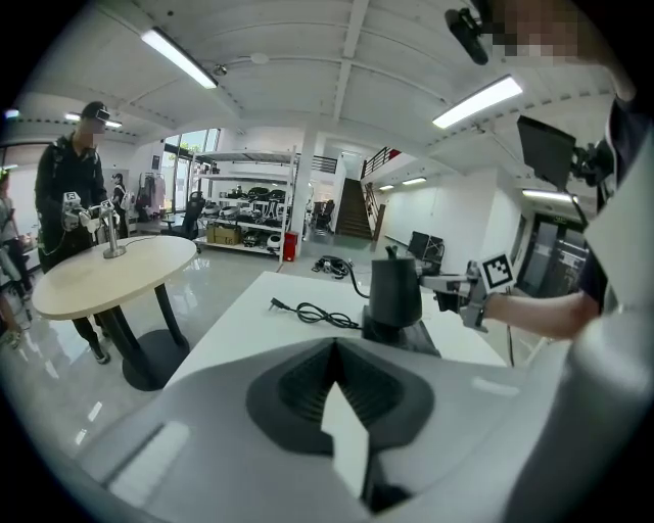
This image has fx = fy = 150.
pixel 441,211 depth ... 12.0 ft
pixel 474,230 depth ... 8.7 ft
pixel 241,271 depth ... 7.1 ft
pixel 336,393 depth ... 0.7 ft
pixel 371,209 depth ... 17.2 ft
